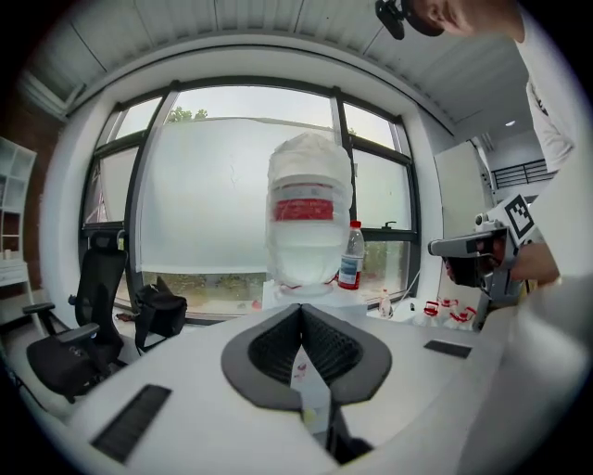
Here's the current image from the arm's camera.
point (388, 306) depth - 86cm
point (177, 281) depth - 83cm
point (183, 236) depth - 84cm
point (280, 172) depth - 37cm
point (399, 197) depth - 121cm
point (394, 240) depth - 117cm
